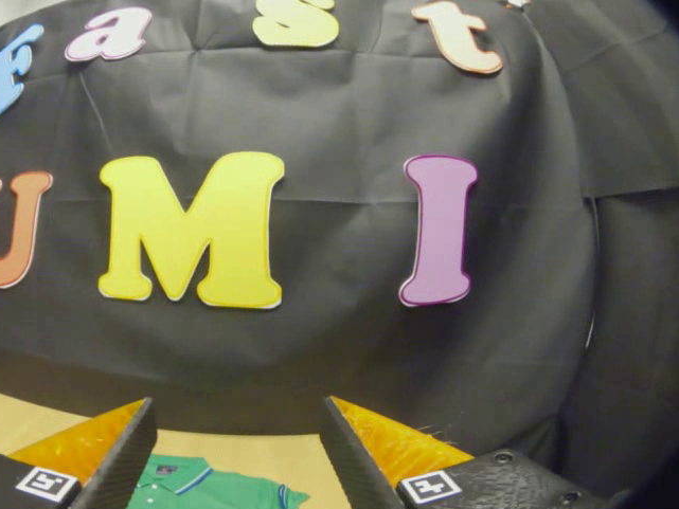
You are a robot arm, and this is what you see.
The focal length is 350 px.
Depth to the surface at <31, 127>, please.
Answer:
approx. 44.8 centimetres
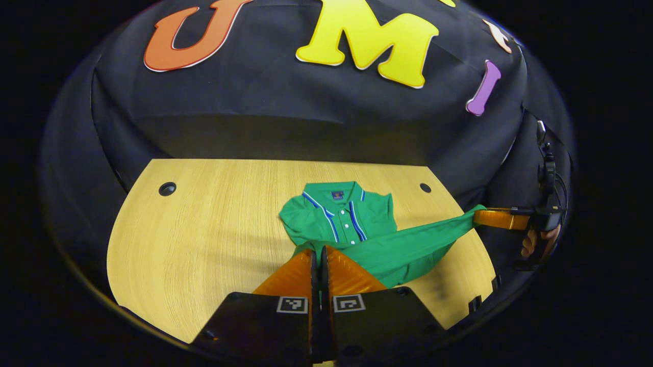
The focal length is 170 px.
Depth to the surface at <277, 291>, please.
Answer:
approx. 7.1 centimetres
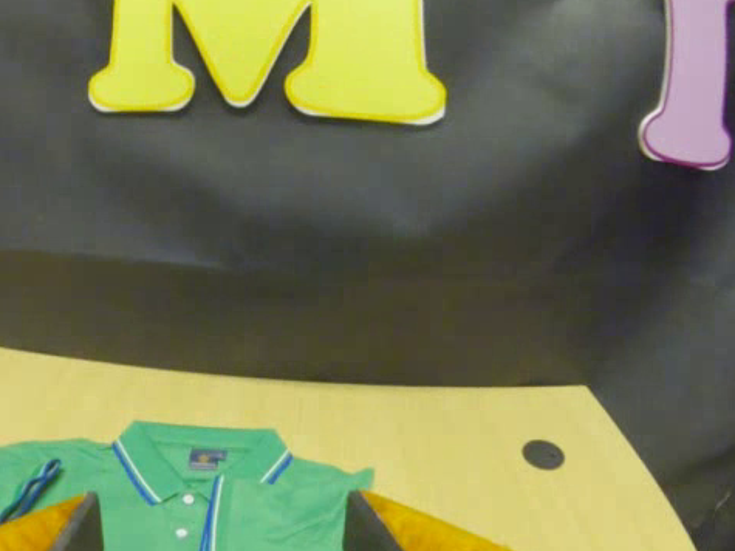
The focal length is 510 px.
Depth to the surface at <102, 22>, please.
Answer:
approx. 36.9 centimetres
